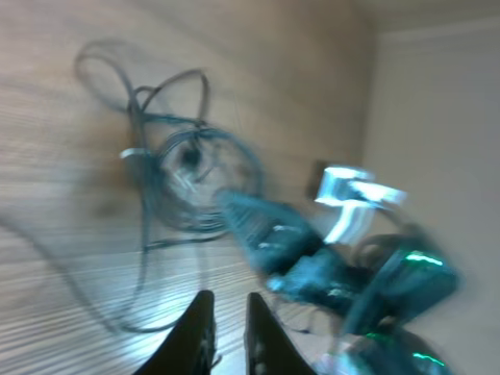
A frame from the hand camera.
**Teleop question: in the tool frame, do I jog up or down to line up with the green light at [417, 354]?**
down

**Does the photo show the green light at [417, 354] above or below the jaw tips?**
below

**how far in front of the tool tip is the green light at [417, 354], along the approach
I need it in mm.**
around 130mm

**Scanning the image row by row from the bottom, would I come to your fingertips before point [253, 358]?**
no

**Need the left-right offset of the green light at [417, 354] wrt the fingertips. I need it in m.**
right 0.162m

